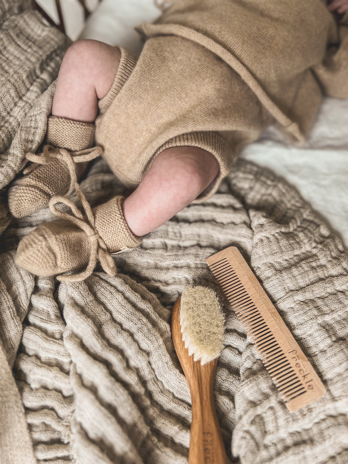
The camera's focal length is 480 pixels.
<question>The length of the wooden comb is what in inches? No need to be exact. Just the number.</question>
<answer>5</answer>
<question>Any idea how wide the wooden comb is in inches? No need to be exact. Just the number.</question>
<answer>1</answer>
